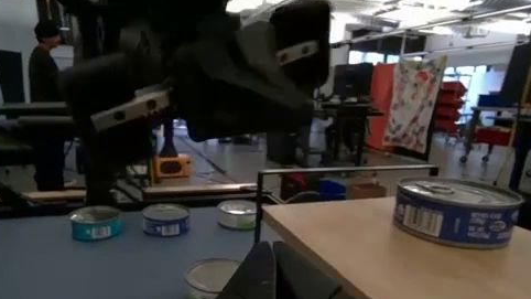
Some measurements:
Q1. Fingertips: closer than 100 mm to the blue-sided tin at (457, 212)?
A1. No

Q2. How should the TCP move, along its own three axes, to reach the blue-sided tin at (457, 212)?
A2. 144 mm right / 42 mm down / 133 mm forward

